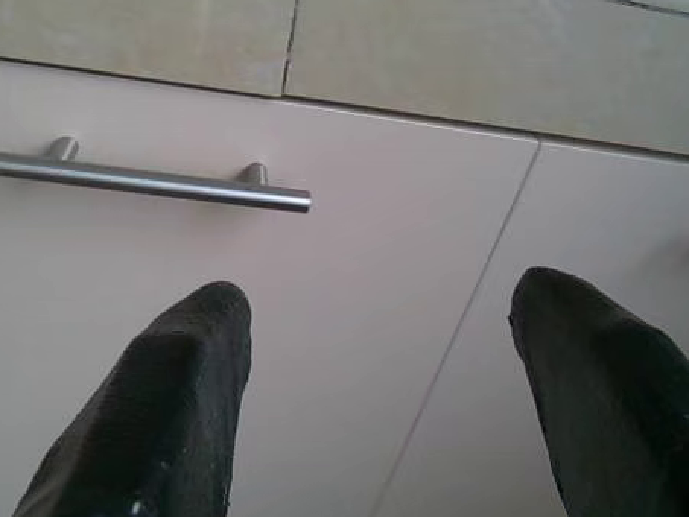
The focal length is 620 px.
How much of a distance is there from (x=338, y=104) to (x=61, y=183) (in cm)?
13.9

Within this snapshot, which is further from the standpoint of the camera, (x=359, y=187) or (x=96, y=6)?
(x=359, y=187)

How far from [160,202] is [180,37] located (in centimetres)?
9.2

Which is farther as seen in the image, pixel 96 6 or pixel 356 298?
pixel 356 298

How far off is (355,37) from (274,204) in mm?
89

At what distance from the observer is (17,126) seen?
0.293 m

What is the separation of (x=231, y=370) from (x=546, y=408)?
4.7 centimetres

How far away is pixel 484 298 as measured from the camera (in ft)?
1.346

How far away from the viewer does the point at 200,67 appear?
284 mm

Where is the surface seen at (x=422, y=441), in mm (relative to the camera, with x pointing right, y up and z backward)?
(63, -148, -500)

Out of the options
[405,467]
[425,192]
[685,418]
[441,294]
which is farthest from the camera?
[405,467]

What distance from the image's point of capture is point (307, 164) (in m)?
0.328

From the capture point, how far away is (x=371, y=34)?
28.6 centimetres

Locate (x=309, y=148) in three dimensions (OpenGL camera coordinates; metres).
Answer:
(-0.018, 0.058, -0.322)

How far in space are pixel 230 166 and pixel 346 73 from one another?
77 mm

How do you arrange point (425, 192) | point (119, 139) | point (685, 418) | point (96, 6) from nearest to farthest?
point (685, 418), point (96, 6), point (119, 139), point (425, 192)

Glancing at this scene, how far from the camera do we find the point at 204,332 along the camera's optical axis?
0.251 feet

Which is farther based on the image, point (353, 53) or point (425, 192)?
point (425, 192)

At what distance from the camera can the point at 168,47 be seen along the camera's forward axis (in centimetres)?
27.6

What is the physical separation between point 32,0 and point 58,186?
0.094 m

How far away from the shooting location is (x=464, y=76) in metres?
0.307

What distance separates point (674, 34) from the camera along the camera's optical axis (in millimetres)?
308

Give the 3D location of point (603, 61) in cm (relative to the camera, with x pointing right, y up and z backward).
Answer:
(13.1, 10.0, -31.3)
